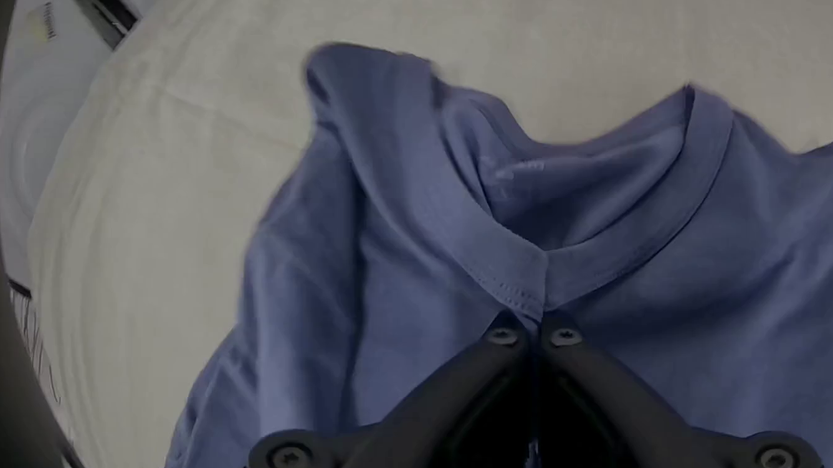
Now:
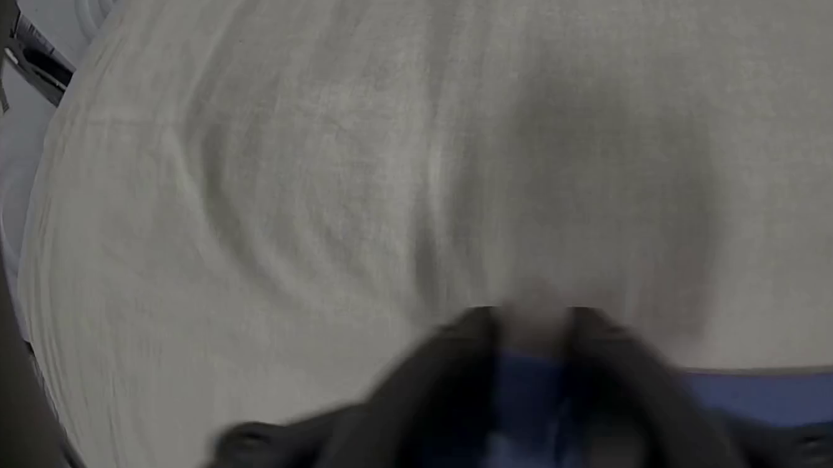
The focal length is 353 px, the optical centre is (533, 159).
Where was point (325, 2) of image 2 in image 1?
[654, 84]
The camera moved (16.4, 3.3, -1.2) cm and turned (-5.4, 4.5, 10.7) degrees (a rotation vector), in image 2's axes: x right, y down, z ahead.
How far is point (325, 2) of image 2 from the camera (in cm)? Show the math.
Match in image 1: (654, 84)
Lens distortion: too large to triangulate
Depth by eye ≈ 17.7 cm
